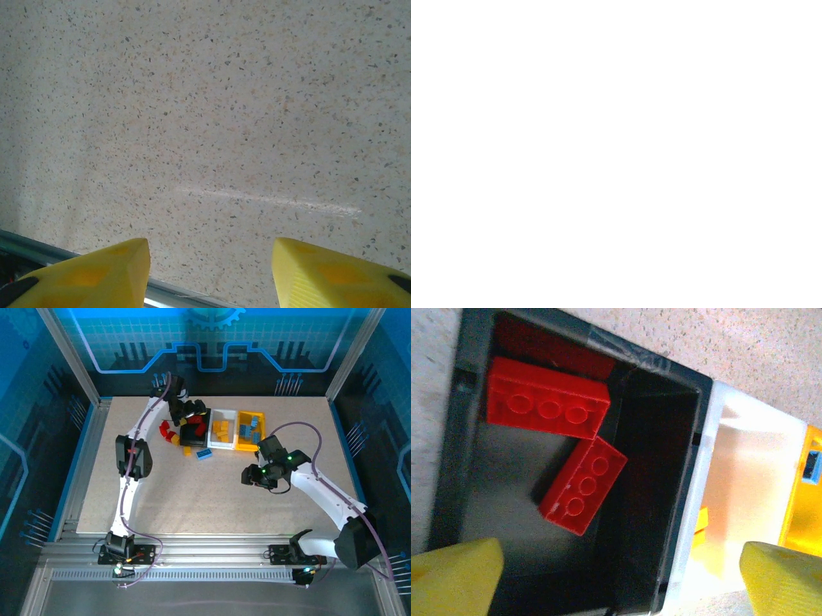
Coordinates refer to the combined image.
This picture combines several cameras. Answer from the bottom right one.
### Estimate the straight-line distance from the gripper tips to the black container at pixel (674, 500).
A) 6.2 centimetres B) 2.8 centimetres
A

